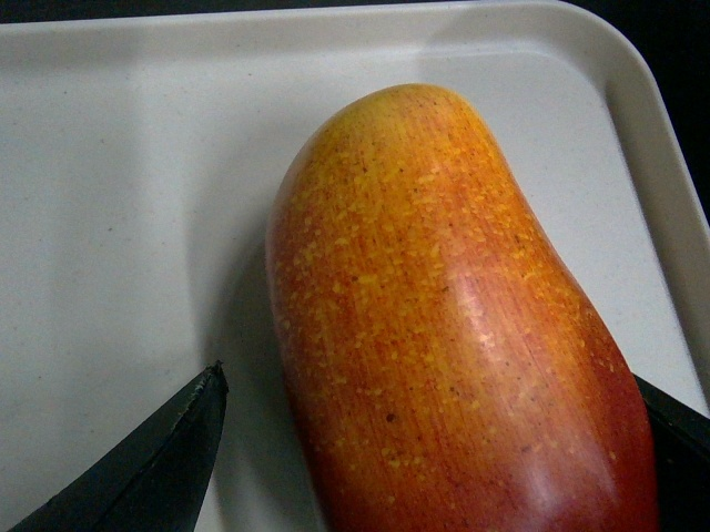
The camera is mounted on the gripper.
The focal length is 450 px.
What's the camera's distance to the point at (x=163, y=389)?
Around 10.4 cm.
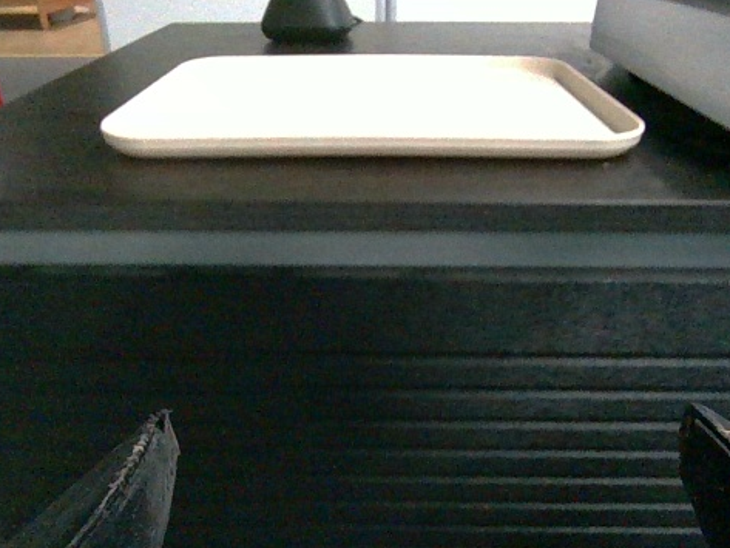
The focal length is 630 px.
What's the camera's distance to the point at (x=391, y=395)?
Around 33.3 cm.
